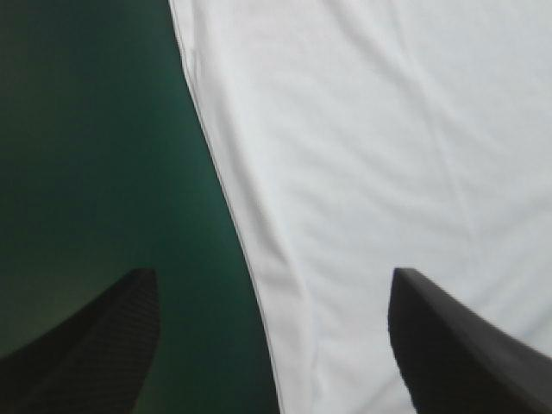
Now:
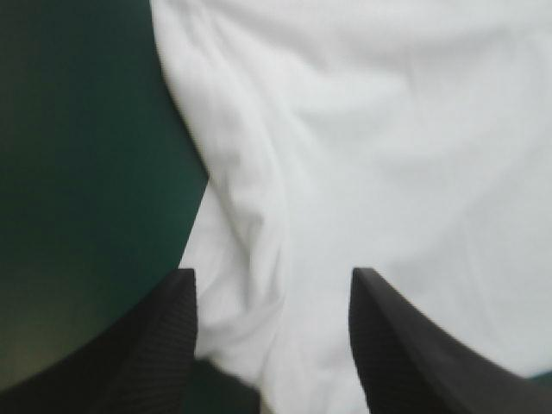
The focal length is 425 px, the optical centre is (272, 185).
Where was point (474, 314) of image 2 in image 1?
[467, 285]
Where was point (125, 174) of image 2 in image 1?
[118, 171]
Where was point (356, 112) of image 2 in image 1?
[340, 93]
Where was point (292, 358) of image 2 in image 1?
[287, 336]
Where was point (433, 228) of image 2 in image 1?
[422, 203]
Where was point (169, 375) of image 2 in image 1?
on the gripper
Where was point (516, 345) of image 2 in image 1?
[511, 313]
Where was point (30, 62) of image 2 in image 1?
[21, 69]
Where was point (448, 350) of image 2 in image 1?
on the gripper
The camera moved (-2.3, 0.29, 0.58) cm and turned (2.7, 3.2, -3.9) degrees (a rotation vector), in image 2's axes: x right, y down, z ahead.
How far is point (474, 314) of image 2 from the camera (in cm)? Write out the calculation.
Match in image 1: (467, 285)
Lens distortion: small
Corrected for the turn = (467, 285) rotated by (-2.7, -3.2, 3.9) degrees = (433, 316)
Shift in x = 433 − 474 = -41 px
Pixels from centre = 433 − 272 = 161 px
Depth = (focal length × move right − pixels from centre × move ahead) ÷ shift = (425 × (-2.3) − 161 × 0.58) ÷ (-41) = (-977.5 − 93.38) ÷ (-41) = -1070.88 ÷ (-41) = 26.1 cm
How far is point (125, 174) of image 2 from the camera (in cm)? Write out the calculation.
Match in image 1: (118, 171)
Lens distortion: small
Corrected for the turn = (118, 171) rotated by (-2.7, -3.2, 3.9) degrees = (91, 179)
Shift in x = 91 − 125 = -34 px
Pixels from centre = 91 − 272 = -181 px
Depth = (focal length × move right − pixels from centre × move ahead) ÷ shift = (425 × (-2.3) − (-181) × 0.58) ÷ (-34) = (-977.5 − (-104.98)) ÷ (-34) = -872.52 ÷ (-34) = 25.7 cm
